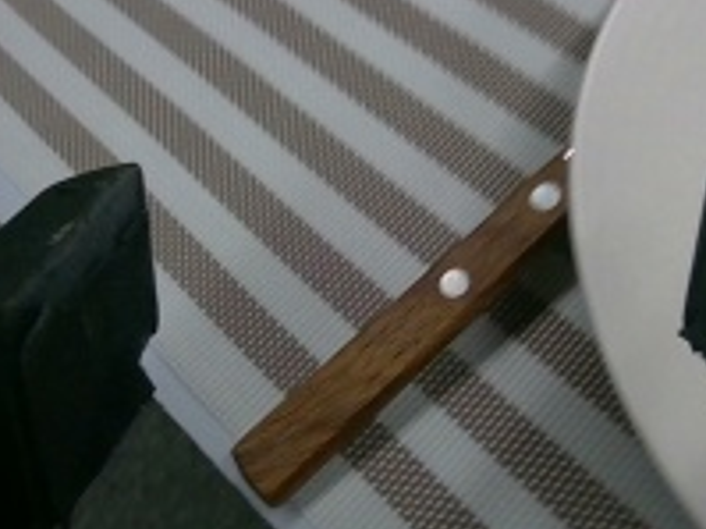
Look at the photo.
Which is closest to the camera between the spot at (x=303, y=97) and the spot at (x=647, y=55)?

The nearer one is the spot at (x=647, y=55).

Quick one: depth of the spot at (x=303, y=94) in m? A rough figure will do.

About 0.22 metres from the camera.

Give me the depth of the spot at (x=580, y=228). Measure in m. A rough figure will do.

About 0.14 metres from the camera.

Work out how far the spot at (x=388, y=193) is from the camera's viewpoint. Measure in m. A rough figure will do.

Around 0.20 metres.

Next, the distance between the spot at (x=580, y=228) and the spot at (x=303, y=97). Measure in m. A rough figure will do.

Just about 0.10 metres.

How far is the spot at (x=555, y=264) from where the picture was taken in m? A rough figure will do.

I'd say 0.18 metres.

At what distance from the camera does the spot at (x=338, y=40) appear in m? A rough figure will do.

Roughly 0.22 metres.

